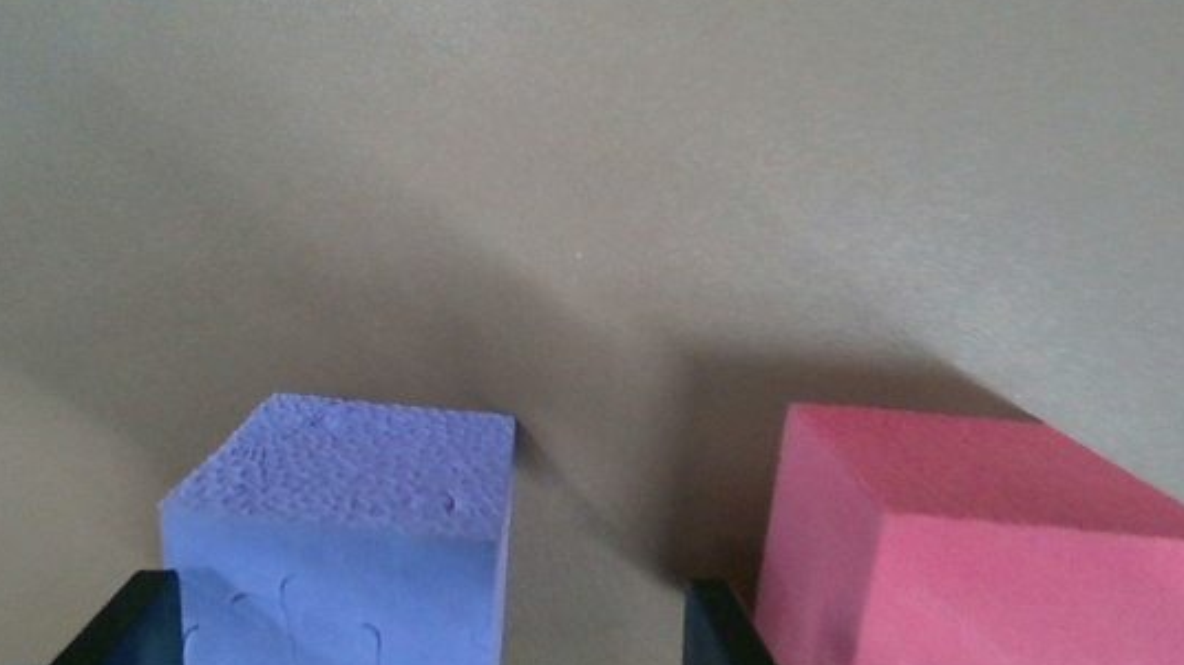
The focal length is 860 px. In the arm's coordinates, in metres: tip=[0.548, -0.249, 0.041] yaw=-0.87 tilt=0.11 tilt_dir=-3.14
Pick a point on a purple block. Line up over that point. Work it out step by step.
Purple block: pixel (336, 540)
Spot straight below the gripper: (434, 620)
Gap right in the image: about -0.015 m
Gap up in the image: about 0.023 m
Image right, in the arm's axes = (cos(yaw), sin(yaw)) = (cos(-0.87), sin(-0.87)) = (0.645, -0.764)
Image up, in the arm's axes = (-sin(yaw), cos(yaw)) = (0.764, 0.645)
Move = gap right * image right + gap up * image up = -0.015 * (0.645, -0.764) + 0.023 * (0.764, 0.645) = (0.008, 0.026) m
New position = tip + move = (0.548, -0.249) + (0.008, 0.026) = (0.556, -0.223) m
Distance to move = sqrt(0.008^2 + 0.026^2) = 0.027 m
Lined up before the move (within 0.02 m)? 0.027 >= 0.02, so no
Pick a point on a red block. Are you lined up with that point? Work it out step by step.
Red block: pixel (964, 568)
Spot straight below the gripper: (434, 620)
Gap right in the image: about 0.091 m
Gap up in the image: about 0.019 m
Image right, in the arm's axes = (cos(yaw), sin(yaw)) = (cos(-0.87), sin(-0.87)) = (0.645, -0.764)
Image up, in the arm's axes = (-sin(yaw), cos(yaw)) = (0.764, 0.645)
Move = gap right * image right + gap up * image up = 0.091 * (0.645, -0.764) + 0.019 * (0.764, 0.645) = (0.073, -0.057) m
New position = tip + move = (0.548, -0.249) + (0.073, -0.057) = (0.621, -0.306) m
Distance to move = sqrt(0.073^2 + (-0.057)^2) = 0.093 m
Lined up (within 0.02 m)? 0.093 >= 0.02, so no
